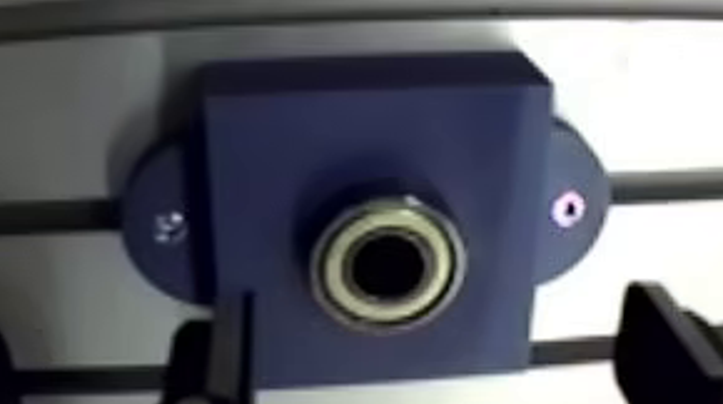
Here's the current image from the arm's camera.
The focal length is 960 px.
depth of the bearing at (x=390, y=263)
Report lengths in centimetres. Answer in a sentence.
I'd estimate 21.1 centimeters.
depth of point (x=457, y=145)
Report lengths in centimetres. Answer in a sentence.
I'd estimate 20.5 centimeters.
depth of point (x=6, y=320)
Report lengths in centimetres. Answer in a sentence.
I'd estimate 23.9 centimeters.
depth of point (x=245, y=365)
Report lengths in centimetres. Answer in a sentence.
I'd estimate 14.9 centimeters.
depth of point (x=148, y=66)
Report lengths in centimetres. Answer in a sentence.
I'd estimate 21.4 centimeters.
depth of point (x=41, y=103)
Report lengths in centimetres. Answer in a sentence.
I'd estimate 21.4 centimeters.
